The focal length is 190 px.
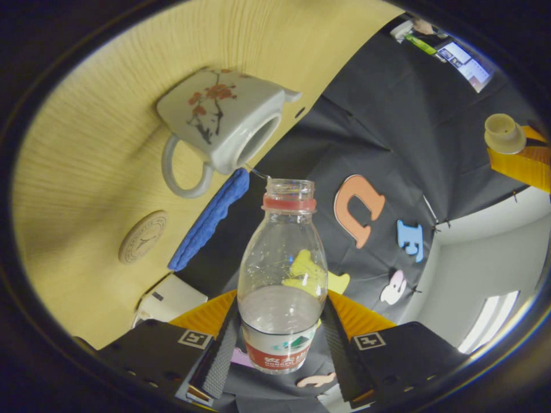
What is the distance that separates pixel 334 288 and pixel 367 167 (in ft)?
2.334

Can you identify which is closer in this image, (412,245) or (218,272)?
(218,272)

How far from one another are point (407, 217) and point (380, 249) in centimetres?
36.6

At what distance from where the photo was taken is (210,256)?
603 millimetres

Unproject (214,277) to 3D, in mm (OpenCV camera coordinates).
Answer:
(-218, 283, 583)

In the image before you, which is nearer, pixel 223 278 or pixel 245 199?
pixel 223 278

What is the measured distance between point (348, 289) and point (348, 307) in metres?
0.776

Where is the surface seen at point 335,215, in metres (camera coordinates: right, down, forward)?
(0.260, 0.046, 0.767)

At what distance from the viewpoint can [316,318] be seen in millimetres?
100

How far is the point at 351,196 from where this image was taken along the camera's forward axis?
2.664 ft

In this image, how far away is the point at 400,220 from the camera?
0.939 metres

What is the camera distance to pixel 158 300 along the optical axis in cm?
33.0

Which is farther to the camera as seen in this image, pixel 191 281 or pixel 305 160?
pixel 305 160

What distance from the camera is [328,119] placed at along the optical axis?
2.808ft

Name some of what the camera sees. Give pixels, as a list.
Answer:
- tilted water bottle [283, 275]

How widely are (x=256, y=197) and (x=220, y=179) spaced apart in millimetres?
293

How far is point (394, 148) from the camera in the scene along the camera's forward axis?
83.9 cm

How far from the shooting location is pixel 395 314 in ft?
2.661
